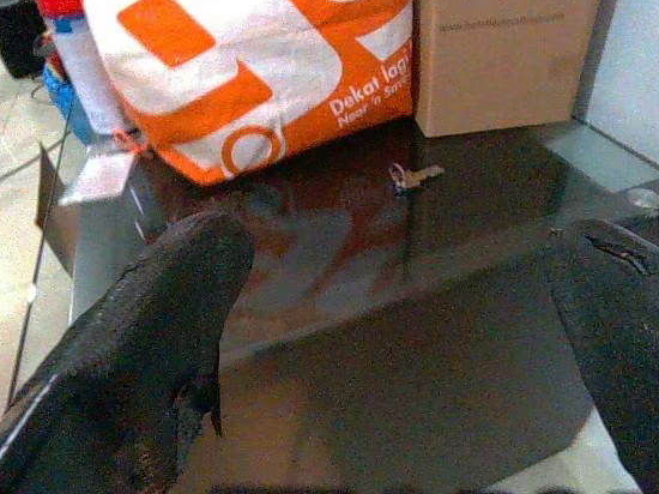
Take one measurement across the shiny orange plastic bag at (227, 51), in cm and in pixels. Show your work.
Actual span ≈ 29.3 cm
Endpoints: (98, 51), (411, 51)
Span in the image = 411 − 98 = 313 px
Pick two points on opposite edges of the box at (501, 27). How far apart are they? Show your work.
Actual span ≈ 18.0 cm
Endpoints: (418, 27), (592, 27)
Span in the image = 592 − 418 = 174 px
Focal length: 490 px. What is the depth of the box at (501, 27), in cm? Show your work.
Depth = focal length × actual span / span in the image = 490 × 18.0 / 174 = 50.7 cm
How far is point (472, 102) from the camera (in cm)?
52.6
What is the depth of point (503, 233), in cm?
41.5
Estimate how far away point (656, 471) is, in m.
0.069
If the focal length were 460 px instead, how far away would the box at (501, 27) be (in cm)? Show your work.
Depth = focal length × actual span / span in the image = 460 × 18.0 / 174 = 47.6 cm
